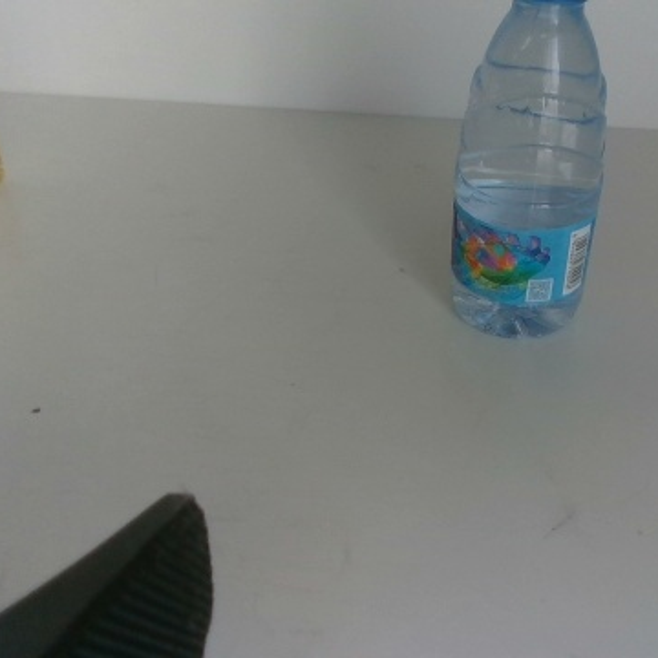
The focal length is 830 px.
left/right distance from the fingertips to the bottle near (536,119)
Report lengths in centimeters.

right 3.9

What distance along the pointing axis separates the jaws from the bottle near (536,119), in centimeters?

24.3

